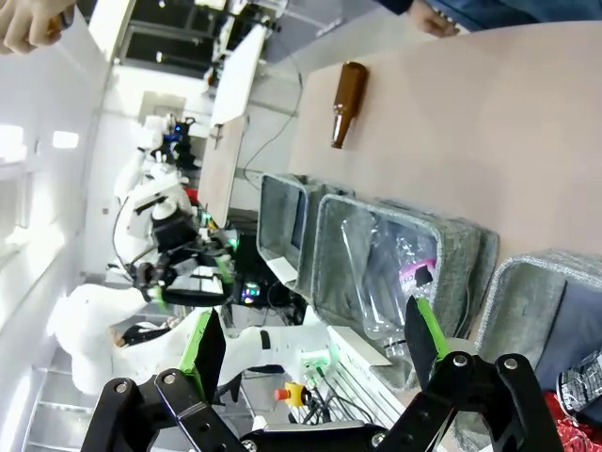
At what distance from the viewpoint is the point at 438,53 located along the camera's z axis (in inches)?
18.79

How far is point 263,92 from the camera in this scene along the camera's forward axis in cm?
258.9

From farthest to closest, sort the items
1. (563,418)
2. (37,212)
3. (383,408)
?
(37,212) > (383,408) > (563,418)

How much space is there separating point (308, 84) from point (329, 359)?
30.72 inches

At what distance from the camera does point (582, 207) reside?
0.907ft

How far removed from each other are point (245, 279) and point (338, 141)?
1.546 metres

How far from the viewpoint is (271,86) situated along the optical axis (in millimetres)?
2602

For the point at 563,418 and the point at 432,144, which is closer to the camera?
the point at 563,418

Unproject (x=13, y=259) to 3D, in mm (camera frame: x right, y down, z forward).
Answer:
(-2751, 256, 2370)

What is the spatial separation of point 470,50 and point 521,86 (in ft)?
0.375

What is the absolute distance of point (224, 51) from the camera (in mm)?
3995

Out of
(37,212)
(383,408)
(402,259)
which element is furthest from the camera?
(37,212)

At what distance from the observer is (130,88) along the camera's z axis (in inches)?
187.71

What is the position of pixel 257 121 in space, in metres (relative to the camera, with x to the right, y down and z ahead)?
(-0.382, -0.873, 2.597)

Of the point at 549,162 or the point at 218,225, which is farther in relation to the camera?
the point at 218,225

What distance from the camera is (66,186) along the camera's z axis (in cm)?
375.6

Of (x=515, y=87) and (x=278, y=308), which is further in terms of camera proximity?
(x=278, y=308)

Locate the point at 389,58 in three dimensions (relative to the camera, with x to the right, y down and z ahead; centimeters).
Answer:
(16.5, -33.8, 59.5)

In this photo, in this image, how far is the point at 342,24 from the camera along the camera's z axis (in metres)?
2.444

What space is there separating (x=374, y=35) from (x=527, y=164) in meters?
2.105

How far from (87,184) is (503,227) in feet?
19.076

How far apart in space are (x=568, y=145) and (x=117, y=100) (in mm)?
5943

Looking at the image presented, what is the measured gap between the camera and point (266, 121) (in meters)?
2.623
